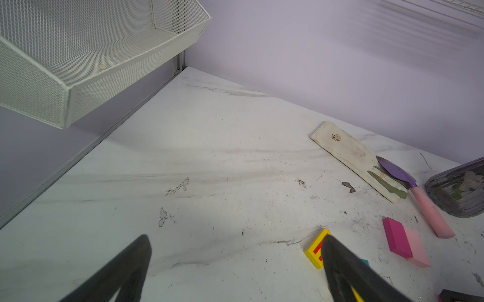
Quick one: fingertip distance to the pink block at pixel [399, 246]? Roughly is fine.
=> 38 centimetres
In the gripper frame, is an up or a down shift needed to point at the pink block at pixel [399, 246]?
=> down
